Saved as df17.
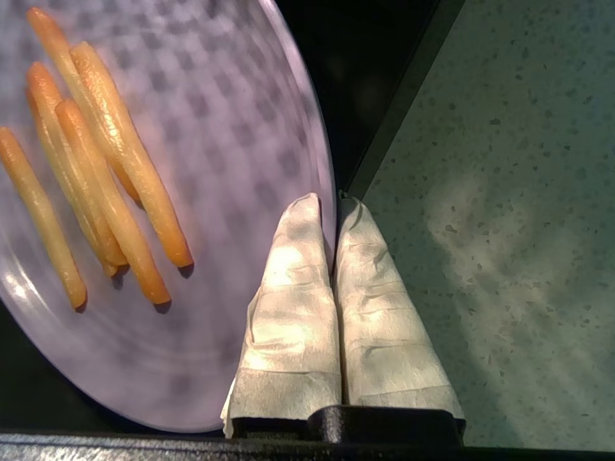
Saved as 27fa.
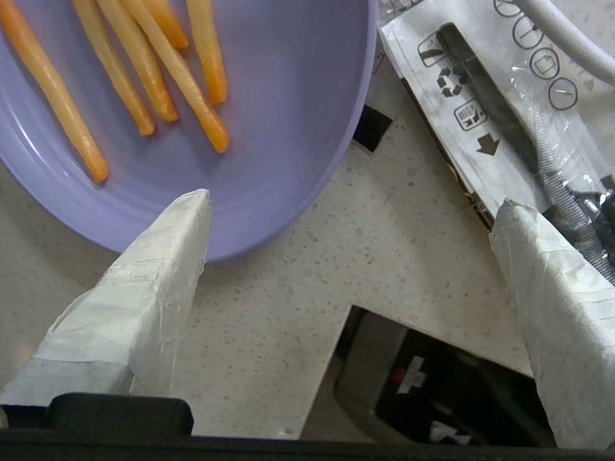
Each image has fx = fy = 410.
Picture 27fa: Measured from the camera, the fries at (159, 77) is 19.0 centimetres away.
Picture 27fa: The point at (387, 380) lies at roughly 21.7 centimetres from the camera.
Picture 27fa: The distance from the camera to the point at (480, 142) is 16.3 centimetres.
